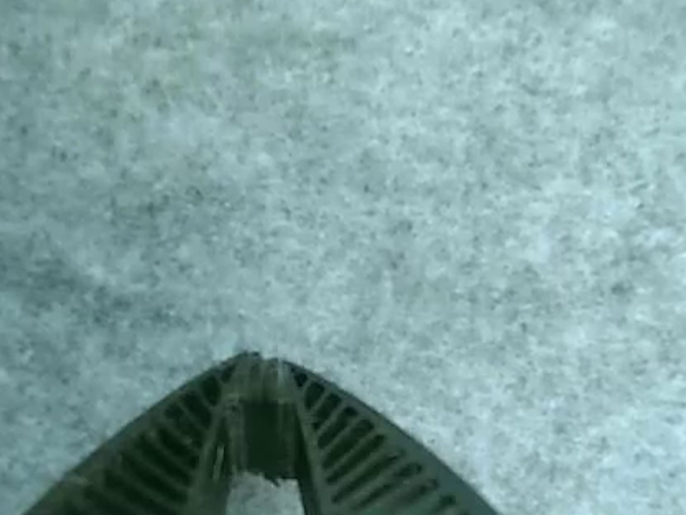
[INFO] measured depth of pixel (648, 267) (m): 0.142
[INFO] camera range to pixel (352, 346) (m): 0.133
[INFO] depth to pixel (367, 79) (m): 0.134
